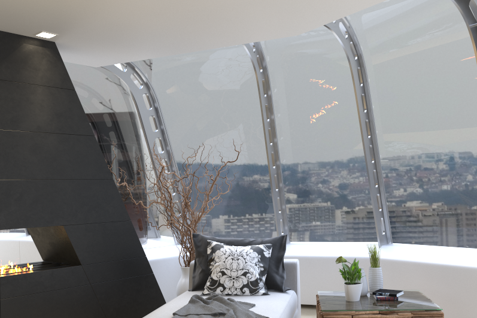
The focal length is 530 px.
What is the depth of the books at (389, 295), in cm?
472.6
